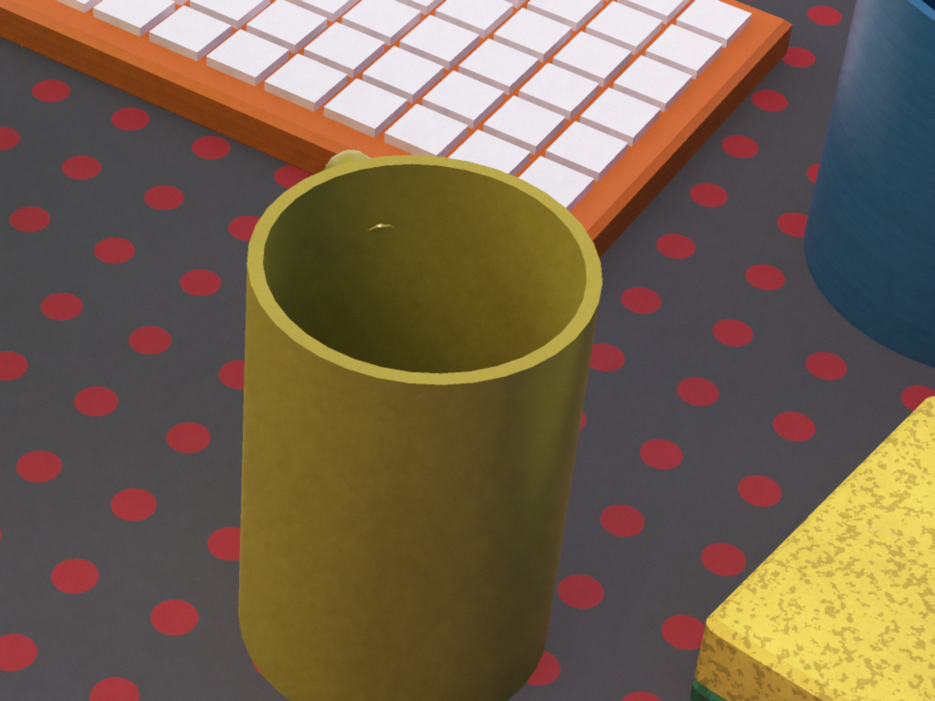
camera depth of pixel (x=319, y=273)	489 millimeters
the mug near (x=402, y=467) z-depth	446 millimeters
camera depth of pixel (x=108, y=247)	608 millimeters
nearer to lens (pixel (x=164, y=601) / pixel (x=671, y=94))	pixel (x=164, y=601)
